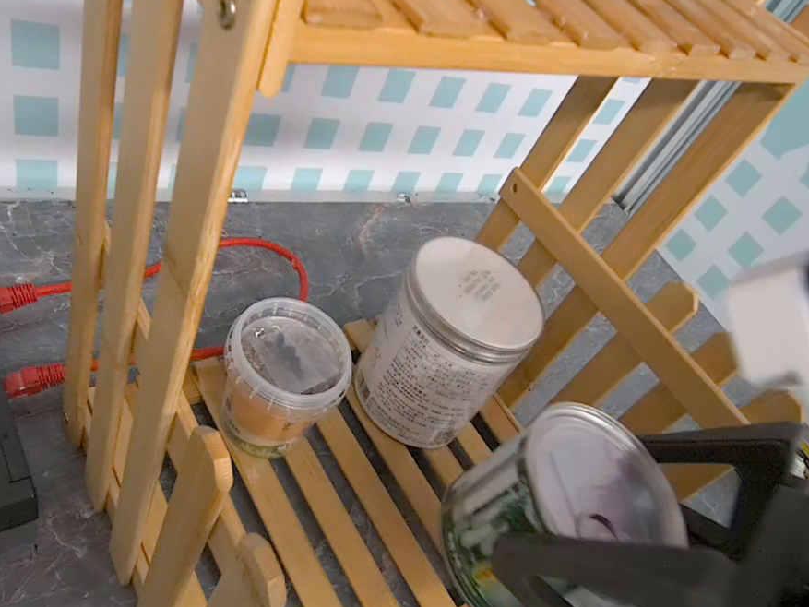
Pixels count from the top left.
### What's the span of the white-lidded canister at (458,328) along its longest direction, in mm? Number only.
127

